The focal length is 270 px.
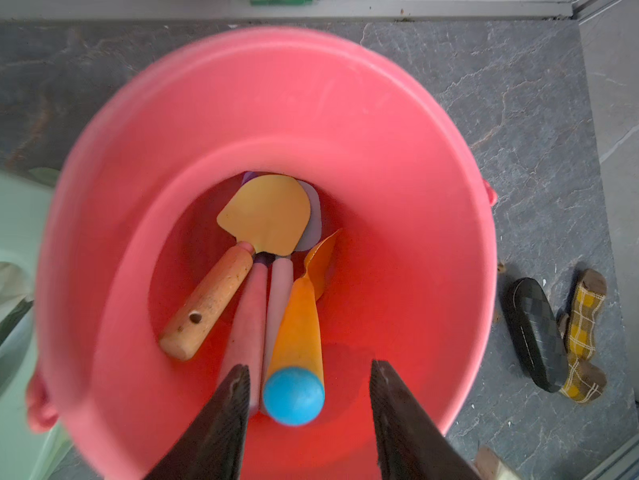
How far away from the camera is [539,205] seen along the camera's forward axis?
0.42m

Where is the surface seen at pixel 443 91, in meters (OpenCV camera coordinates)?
(0.165, -0.187, 0.360)

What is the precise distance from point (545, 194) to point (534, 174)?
0.118 feet

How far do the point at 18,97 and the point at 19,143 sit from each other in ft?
0.12

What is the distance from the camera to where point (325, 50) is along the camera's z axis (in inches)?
4.31

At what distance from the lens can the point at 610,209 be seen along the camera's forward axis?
500 millimetres

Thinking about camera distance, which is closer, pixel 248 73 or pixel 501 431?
pixel 248 73

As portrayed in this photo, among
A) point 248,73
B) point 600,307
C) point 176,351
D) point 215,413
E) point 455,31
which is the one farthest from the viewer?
point 600,307

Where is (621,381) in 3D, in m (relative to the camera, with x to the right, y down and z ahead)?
(0.538, 0.236, 0.509)

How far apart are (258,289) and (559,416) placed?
55.4 centimetres

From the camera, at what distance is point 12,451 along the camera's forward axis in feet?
0.47

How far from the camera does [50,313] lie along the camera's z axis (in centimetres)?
8.5

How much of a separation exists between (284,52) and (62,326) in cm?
12.4

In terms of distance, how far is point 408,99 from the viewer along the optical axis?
0.422 ft

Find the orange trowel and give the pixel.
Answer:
(298, 328)

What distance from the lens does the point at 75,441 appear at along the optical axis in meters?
0.09

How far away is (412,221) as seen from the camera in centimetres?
17.2

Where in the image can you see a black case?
[535, 332]

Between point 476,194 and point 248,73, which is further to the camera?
point 476,194
